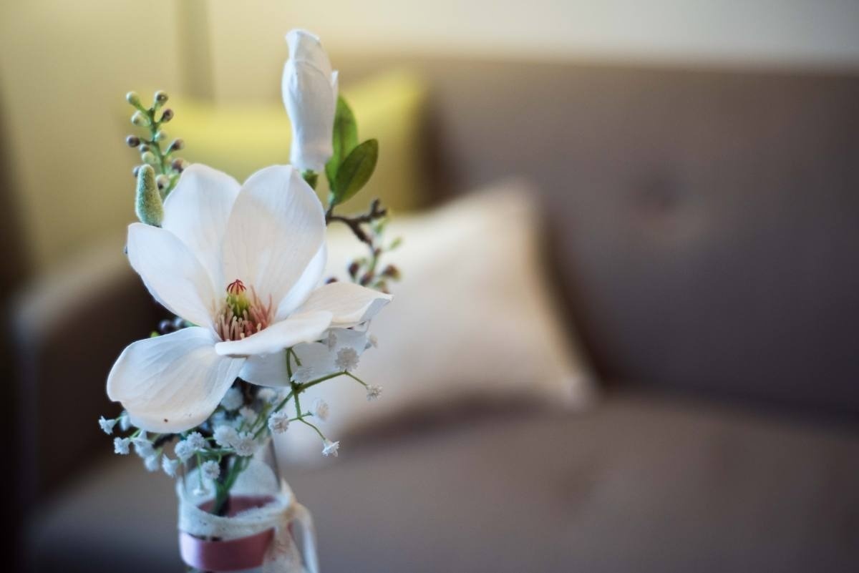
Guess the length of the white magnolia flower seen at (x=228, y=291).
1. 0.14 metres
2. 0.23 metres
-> 1
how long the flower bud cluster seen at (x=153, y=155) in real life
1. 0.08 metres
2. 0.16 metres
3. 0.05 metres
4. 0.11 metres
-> 3
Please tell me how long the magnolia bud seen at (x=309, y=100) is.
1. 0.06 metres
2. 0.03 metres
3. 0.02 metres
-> 1
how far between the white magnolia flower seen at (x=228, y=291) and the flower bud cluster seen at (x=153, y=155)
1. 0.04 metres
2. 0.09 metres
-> 2
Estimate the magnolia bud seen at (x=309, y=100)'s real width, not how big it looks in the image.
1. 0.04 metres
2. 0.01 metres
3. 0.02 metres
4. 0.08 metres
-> 3
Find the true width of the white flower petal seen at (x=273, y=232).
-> 0.04 metres
